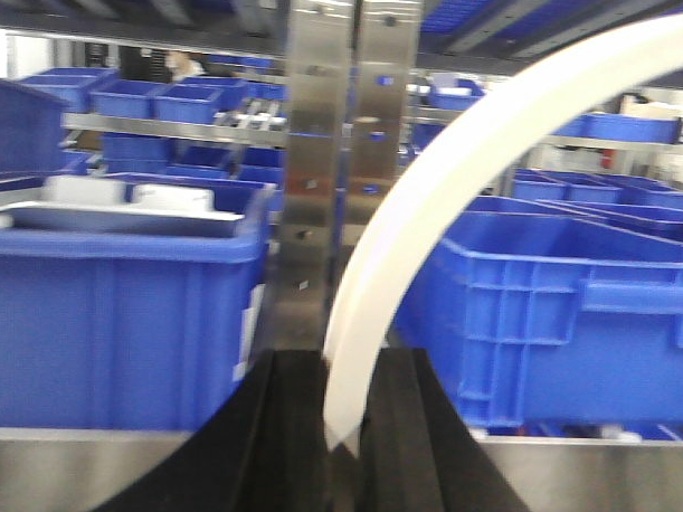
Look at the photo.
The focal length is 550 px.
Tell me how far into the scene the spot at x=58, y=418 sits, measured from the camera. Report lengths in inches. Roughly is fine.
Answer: approx. 17 in
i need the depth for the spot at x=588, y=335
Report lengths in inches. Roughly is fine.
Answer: approx. 20 in
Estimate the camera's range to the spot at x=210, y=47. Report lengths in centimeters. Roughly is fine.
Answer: approx. 104 cm
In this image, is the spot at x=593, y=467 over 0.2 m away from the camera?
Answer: yes
